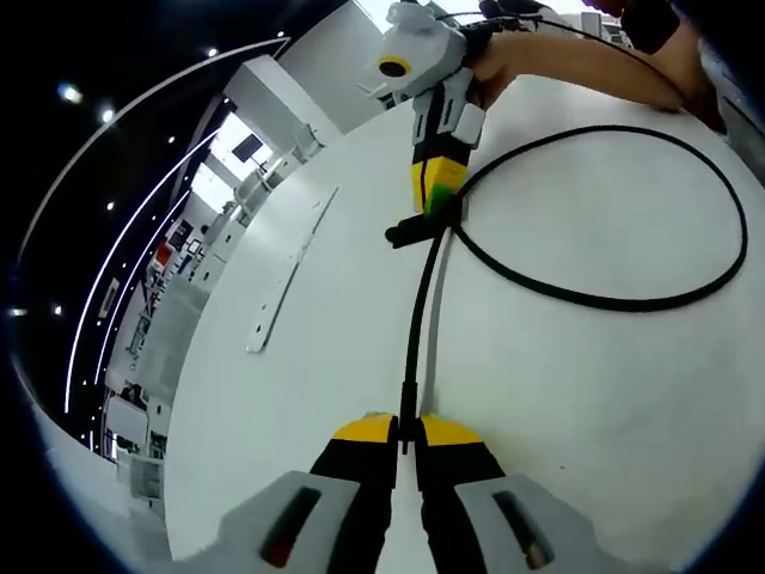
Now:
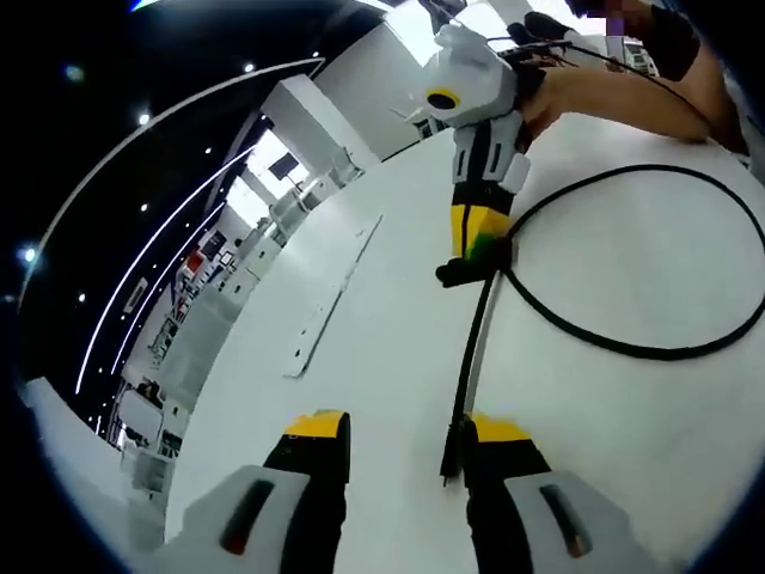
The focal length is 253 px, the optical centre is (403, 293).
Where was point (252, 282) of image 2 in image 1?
[220, 267]
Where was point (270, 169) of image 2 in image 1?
[234, 152]
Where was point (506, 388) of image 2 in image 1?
[457, 346]
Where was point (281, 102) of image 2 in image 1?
[244, 84]
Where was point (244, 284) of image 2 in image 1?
[212, 270]
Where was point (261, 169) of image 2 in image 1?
[224, 153]
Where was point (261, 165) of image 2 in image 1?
[224, 149]
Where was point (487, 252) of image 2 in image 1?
[442, 209]
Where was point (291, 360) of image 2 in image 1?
[252, 336]
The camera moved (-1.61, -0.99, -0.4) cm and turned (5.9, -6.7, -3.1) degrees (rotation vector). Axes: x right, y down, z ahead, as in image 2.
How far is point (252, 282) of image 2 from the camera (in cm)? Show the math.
In image 1: (220, 267)
Lens distortion: too large to triangulate
Estimated depth ≈ 191.5 cm
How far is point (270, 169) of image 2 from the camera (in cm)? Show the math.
In image 1: (234, 152)
Lens distortion: too large to triangulate
Estimated depth ≈ 347.8 cm
